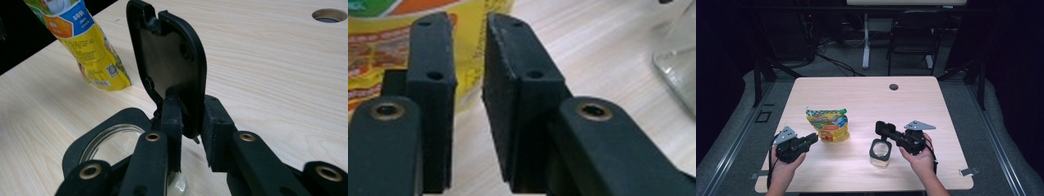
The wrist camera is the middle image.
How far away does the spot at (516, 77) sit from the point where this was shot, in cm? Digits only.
8.3
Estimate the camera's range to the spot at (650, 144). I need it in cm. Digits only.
7.2
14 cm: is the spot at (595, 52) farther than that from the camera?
yes
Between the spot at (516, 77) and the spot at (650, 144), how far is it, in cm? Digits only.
2.6
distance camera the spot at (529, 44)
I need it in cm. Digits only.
9.7
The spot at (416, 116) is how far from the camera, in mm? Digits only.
71
